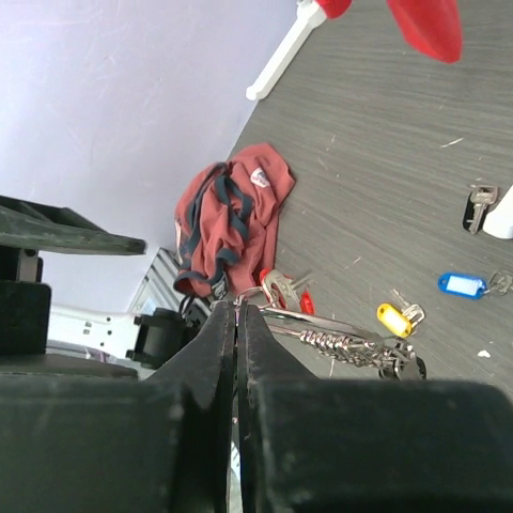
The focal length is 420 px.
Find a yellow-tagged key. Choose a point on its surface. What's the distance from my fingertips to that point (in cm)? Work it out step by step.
Where the fingertips would meet: pixel (237, 311), depth: about 14.9 cm
Yellow-tagged key: pixel (394, 321), depth: about 46.3 cm
Forward = object depth - fingertip depth = 46.3 - 14.9 = 31.4 cm
Right of the fingertips: about 17.0 cm
Down from the fingertips: about 4.8 cm
Total distance = sqrt(forward^2 + right^2 + down^2) = sqrt(31.4^2 + 17.0^2 + 4.8^2) = 36.0 cm
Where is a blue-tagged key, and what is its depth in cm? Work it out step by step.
Location: (466, 285)
Edges: (438, 279), (486, 290)
Size in the image = sqrt((486 - 438)^2 + (290 - 279)^2) = 49 px
Real size: about 4.7 cm
Depth = focal length * real size / size in the image = 420 * 4.7 / 49 = 40.3 cm
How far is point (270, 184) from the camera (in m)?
0.671
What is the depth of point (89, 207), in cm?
80.9
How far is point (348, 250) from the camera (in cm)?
54.4
